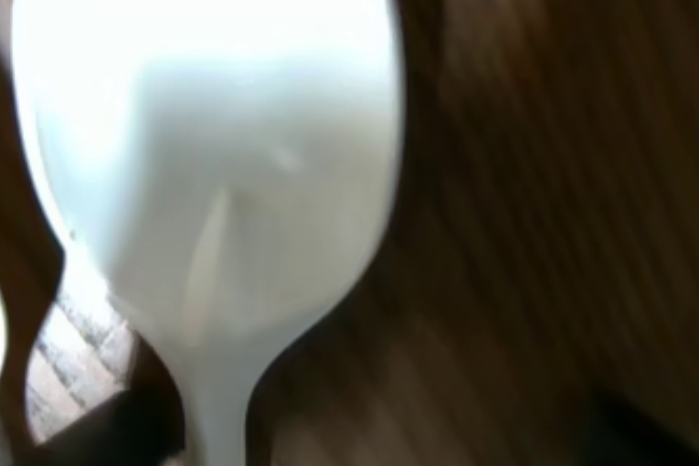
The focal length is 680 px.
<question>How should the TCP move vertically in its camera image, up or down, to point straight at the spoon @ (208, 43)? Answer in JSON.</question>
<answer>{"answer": "up"}</answer>
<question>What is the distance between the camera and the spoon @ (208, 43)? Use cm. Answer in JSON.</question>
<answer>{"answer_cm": 6.6}</answer>
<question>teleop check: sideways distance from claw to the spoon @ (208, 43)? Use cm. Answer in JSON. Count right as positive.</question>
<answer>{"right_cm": -1.4}</answer>
